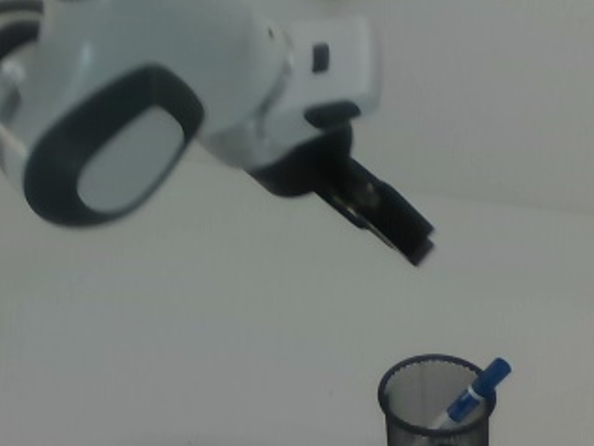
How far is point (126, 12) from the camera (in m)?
0.599
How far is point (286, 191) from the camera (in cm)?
74.7
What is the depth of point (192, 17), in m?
0.616
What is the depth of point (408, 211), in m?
0.747
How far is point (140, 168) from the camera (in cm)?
63.5
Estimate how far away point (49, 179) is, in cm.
62.3
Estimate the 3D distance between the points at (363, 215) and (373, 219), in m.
0.006
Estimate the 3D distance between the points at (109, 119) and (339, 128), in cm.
18.6
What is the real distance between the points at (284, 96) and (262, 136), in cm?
2.9
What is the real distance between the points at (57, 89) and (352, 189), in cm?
23.3
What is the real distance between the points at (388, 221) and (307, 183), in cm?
5.9
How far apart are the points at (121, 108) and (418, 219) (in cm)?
24.3
